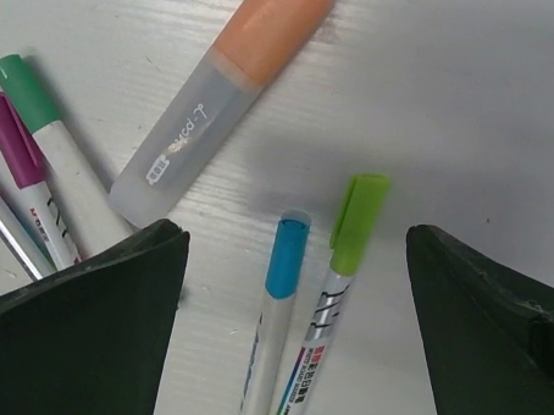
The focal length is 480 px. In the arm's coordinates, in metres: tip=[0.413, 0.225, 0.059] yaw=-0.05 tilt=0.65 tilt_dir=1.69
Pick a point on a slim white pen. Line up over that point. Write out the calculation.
Slim white pen: pixel (294, 223)
Going straight down, the gripper lands at: (310, 193)
Gap right in the image ≈ -0.005 m
Gap up in the image ≈ -0.012 m
Image right, in the arm's axes = (cos(yaw), sin(yaw)) = (cos(-0.05), sin(-0.05)) = (0.999, -0.050)
Image up, in the arm's axes = (-sin(yaw), cos(yaw)) = (0.050, 0.999)
Move = gap right × image right + gap up × image up = -0.005 × (0.999, -0.050) + (-0.012) × (0.050, 0.999) = (-0.006, -0.012) m
Goal = tip + move = (0.413, 0.225) + (-0.006, -0.012) = (0.407, 0.213) m
Distance to move = √((-0.006)² + (-0.012)²) = 0.013 m
Lined up to begin with (within 0.02 m)? 0.013 < 0.02, so yes
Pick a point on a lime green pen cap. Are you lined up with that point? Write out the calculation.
Lime green pen cap: pixel (367, 189)
Going straight down, the gripper lands at: (310, 193)
Gap right in the image ≈ 0.023 m
Gap up in the image ≈ 0.004 m
Image right, in the arm's axes = (cos(yaw), sin(yaw)) = (cos(-0.05), sin(-0.05)) = (0.999, -0.050)
Image up, in the arm's axes = (-sin(yaw), cos(yaw)) = (0.050, 0.999)
Move = gap right × image right + gap up × image up = 0.023 × (0.999, -0.050) + 0.004 × (0.050, 0.999) = (0.023, 0.003) m
Goal = tip + move = (0.413, 0.225) + (0.023, 0.003) = (0.436, 0.228) m
Distance to move = √(0.023² + 0.003²) = 0.023 m
Lined up (within 0.02 m)? 0.023 ≥ 0.02, so no
